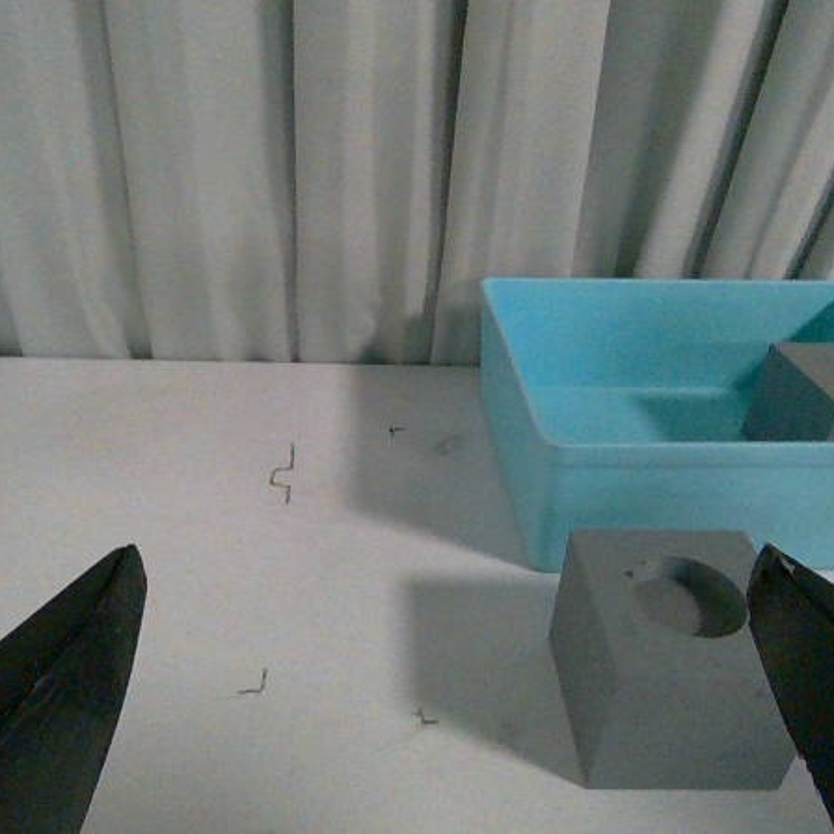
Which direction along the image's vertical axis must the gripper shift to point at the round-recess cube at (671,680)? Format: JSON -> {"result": "down"}
